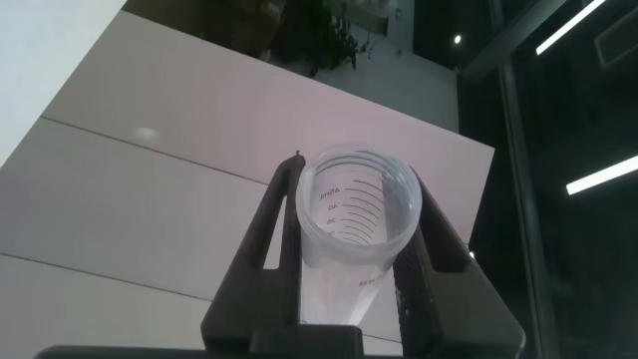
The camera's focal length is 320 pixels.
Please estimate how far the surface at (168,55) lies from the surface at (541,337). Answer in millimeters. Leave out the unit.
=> 4287
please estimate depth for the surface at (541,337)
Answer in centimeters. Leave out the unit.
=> 343.4
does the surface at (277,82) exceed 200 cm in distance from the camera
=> no
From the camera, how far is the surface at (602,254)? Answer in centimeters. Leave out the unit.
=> 319.6
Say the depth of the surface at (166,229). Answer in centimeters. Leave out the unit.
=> 95.5
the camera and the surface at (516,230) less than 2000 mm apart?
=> no
